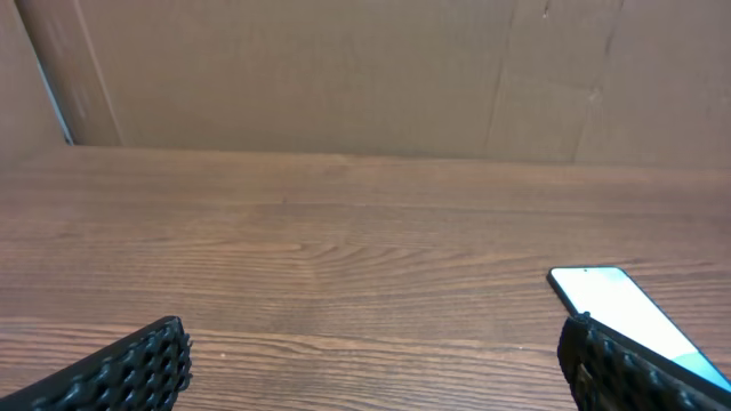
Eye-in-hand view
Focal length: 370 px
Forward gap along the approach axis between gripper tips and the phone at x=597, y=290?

7.9 inches

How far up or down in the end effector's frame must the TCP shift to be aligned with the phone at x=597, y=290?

down by 5.7 inches

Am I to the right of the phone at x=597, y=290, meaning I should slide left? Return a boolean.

false

